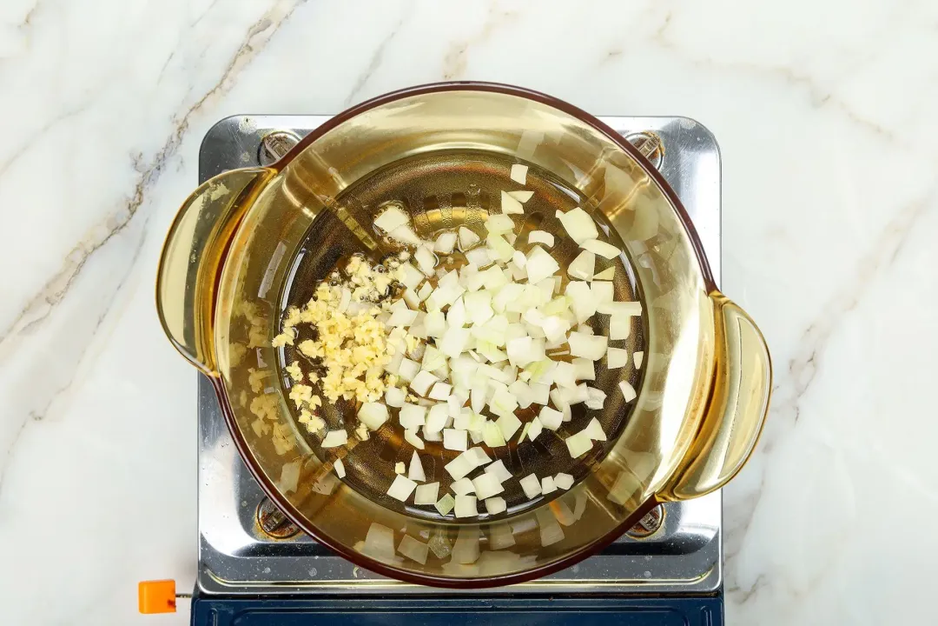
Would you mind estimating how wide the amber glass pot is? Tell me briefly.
About 0.248 metres.
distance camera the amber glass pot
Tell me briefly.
Roughly 0.430 metres.
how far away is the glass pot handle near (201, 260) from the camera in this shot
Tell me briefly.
Estimated at 0.397 metres.
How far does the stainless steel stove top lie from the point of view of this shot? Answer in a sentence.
The stainless steel stove top sits about 0.455 metres away.
